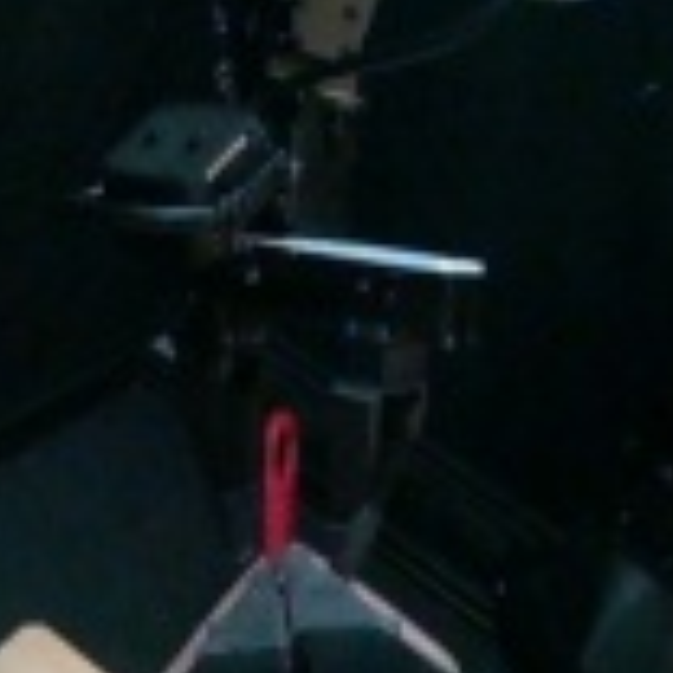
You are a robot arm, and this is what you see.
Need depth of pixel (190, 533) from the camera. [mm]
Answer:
661
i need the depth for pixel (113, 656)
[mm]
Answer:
538
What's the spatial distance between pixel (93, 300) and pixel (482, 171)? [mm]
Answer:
364
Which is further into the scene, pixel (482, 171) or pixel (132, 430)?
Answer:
pixel (482, 171)
